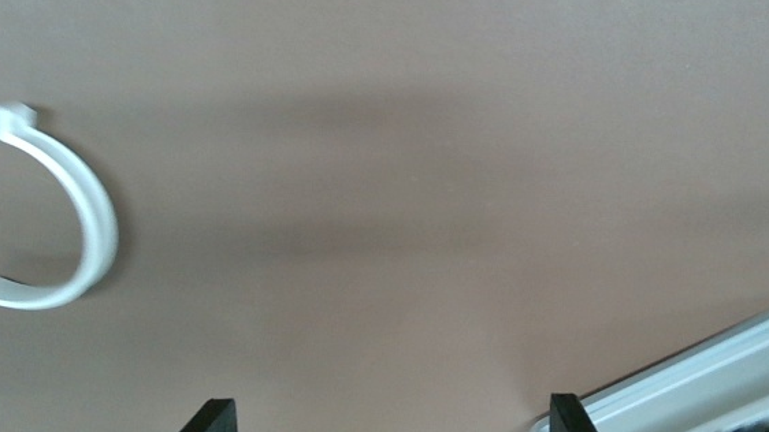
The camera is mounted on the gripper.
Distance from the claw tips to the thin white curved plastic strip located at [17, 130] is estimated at 0.414 m.
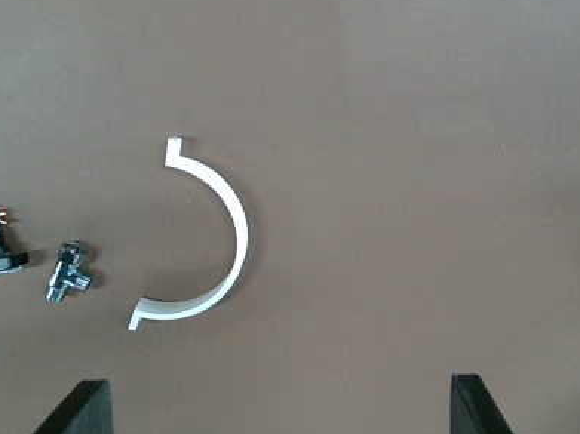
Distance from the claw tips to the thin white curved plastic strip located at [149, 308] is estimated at 0.435 m.
